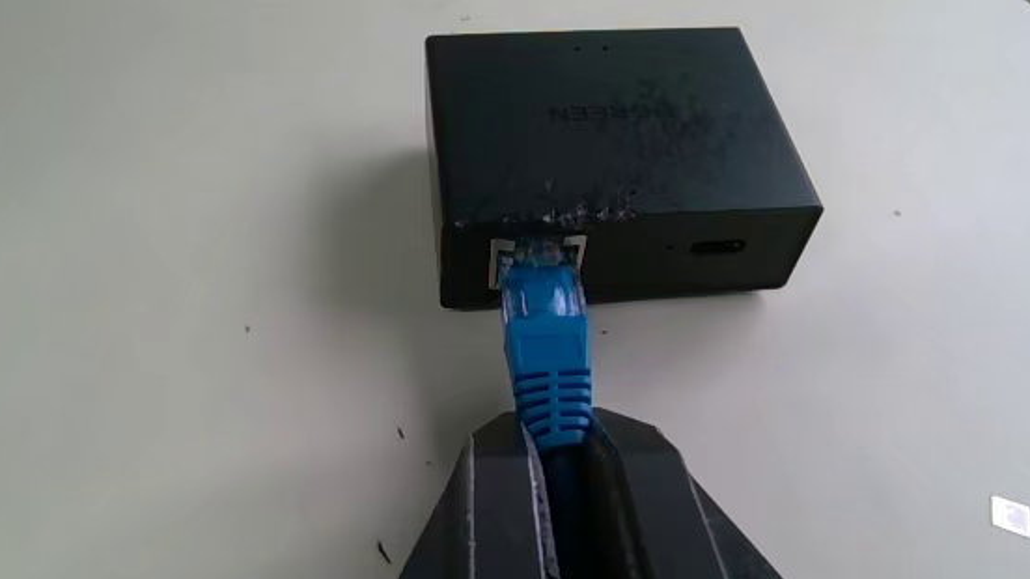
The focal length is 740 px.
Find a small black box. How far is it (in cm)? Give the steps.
Location: (640, 144)
Edges: (433, 173), (796, 155)
Size in pixels = sqrt((796 - 433)^2 + (173 - 155)^2) = 363 px
True size ≈ 5.5 cm
Distance = focal length * true size / size in pixels = 740 * 5.5 / 363 = 11.2 cm
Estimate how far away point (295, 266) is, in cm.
12.2
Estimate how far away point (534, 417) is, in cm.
8.9
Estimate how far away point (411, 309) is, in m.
0.119
